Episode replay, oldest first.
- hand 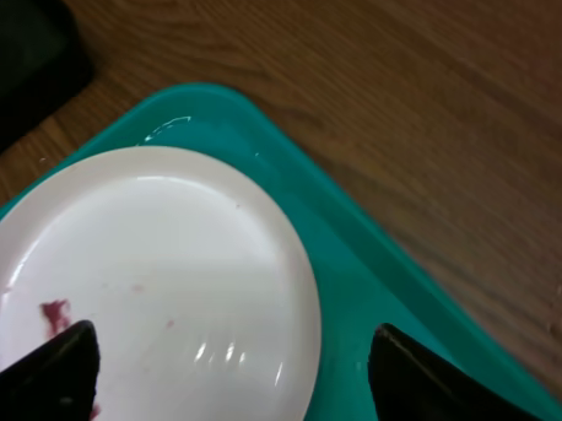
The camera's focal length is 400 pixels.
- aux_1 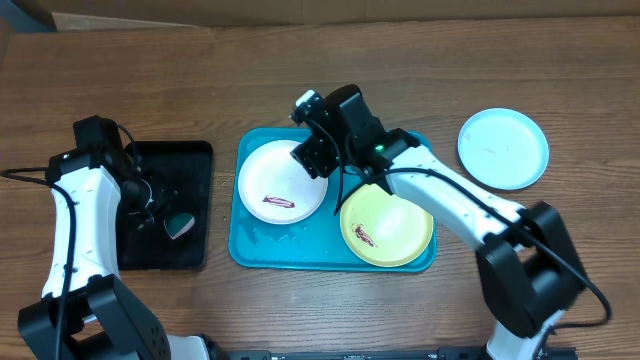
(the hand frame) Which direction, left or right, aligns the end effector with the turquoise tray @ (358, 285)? right
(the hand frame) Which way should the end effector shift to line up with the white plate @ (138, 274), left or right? left
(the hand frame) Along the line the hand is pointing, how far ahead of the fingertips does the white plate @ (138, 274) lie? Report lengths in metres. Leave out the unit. 0.112
